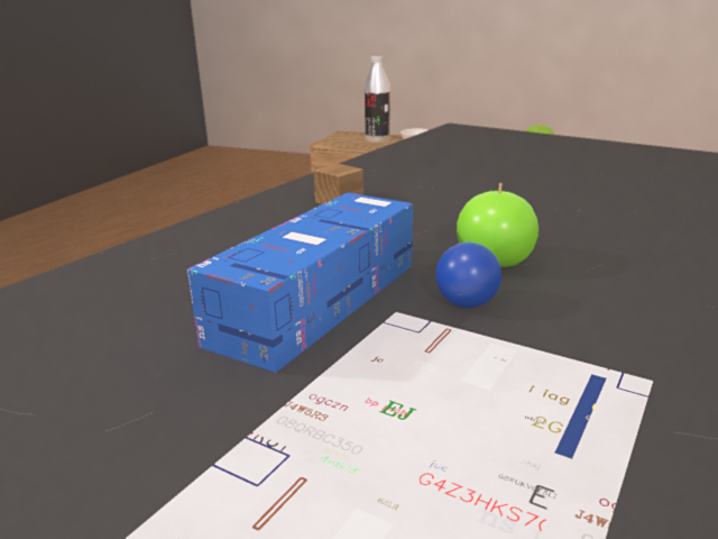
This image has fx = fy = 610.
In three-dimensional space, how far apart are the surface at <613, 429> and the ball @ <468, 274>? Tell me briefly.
Looks like 17.1 centimeters.
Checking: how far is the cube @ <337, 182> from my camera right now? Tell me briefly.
About 76.5 centimeters from the camera.
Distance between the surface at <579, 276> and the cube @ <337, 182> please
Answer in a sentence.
It's about 32.6 centimeters.
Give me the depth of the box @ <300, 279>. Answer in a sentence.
I'd say 44.5 centimeters.
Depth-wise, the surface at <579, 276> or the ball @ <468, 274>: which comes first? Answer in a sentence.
Pretty sure it's the ball @ <468, 274>.
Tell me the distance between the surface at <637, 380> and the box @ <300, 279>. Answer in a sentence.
My estimate is 25.3 centimeters.
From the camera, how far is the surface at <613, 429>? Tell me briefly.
37.2 centimeters or so.
